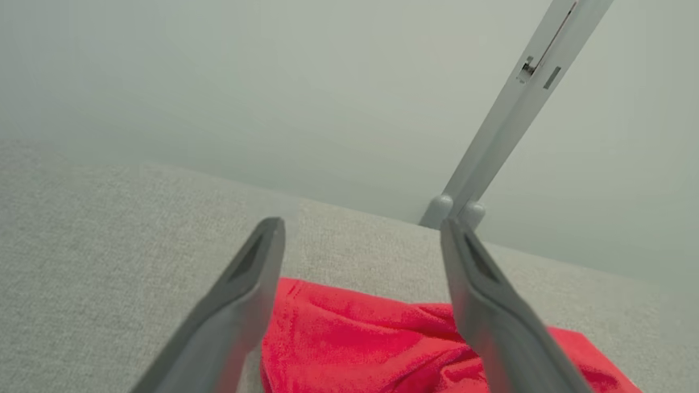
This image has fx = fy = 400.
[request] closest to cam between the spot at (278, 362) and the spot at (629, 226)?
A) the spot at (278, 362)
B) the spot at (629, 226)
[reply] A
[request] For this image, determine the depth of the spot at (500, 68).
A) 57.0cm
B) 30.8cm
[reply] A
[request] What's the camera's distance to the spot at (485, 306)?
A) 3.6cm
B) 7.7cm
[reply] B
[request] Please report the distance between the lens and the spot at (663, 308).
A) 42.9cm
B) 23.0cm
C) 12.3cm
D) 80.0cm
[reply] A
